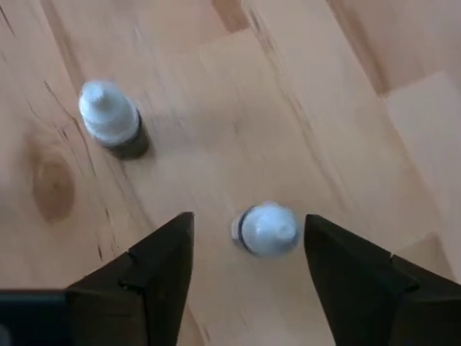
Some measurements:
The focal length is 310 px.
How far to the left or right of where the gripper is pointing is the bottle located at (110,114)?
left by 1.8 in

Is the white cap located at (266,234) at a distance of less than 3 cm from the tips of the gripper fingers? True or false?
true

